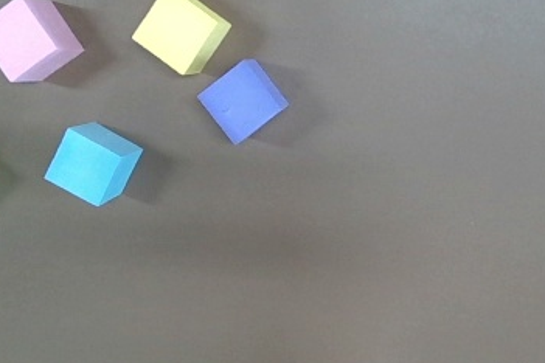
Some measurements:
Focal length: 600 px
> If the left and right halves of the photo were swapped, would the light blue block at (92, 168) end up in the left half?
no
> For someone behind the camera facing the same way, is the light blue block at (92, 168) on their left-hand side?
yes
